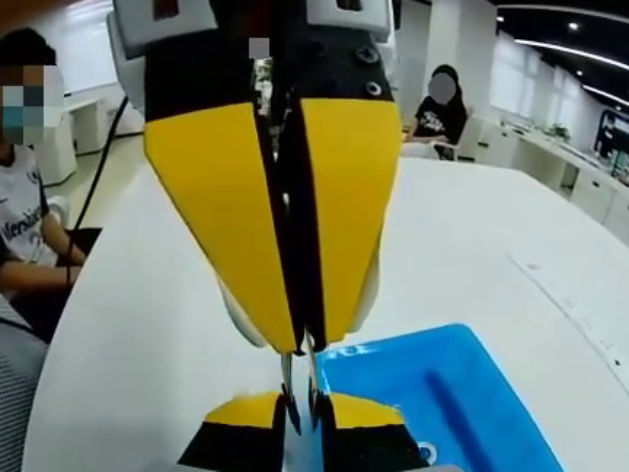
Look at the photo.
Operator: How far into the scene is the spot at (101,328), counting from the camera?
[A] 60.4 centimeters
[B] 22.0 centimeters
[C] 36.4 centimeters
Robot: B
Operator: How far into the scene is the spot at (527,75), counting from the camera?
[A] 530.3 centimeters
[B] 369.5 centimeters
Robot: B
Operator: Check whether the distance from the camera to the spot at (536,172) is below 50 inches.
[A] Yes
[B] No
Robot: B
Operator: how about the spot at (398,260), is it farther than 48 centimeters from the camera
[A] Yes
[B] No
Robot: B
